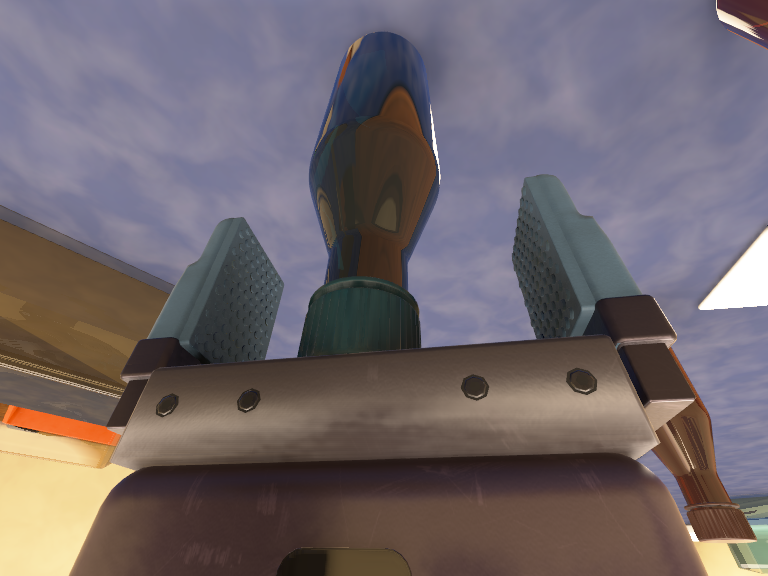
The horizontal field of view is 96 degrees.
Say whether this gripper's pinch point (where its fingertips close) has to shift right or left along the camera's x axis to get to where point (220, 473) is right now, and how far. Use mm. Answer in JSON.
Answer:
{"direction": "left", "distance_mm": 29}

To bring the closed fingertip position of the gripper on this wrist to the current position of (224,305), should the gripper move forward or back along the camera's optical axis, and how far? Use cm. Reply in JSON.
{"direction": "back", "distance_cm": 2.4}

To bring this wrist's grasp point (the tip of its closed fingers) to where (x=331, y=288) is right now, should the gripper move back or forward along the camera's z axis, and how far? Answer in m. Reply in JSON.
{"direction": "back", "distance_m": 0.043}

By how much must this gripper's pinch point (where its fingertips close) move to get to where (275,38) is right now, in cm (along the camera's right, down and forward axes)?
(-6.0, -11.9, 6.0)

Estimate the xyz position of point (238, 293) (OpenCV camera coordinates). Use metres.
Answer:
(-0.048, 0.002, 0.114)

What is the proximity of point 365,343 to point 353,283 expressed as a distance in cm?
1.8

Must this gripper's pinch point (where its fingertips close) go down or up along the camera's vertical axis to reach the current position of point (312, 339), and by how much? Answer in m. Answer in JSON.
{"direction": "down", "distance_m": 0.030}

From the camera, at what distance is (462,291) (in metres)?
0.35

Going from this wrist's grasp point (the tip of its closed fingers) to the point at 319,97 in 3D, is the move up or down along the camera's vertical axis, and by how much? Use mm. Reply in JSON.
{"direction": "up", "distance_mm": 99}

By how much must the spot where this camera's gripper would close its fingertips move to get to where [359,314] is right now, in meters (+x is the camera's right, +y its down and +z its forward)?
(-0.006, 0.024, -0.052)

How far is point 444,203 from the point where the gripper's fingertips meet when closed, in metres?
0.16

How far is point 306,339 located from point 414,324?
1.04 inches

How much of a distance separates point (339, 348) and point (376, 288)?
2.0 centimetres

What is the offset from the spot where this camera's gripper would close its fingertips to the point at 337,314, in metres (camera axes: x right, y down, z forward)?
(-0.011, 0.025, -0.051)

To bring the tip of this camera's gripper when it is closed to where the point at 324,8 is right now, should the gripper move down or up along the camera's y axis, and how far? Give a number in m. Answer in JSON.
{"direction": "up", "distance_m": 0.127}

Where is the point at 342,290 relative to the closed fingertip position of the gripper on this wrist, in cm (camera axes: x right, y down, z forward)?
(-1.0, 1.9, -4.7)

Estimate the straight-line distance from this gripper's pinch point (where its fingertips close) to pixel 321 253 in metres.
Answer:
0.20

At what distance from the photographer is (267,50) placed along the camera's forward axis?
19.5 cm

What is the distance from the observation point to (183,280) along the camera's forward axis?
104 mm

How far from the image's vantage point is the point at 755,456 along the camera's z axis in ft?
2.50
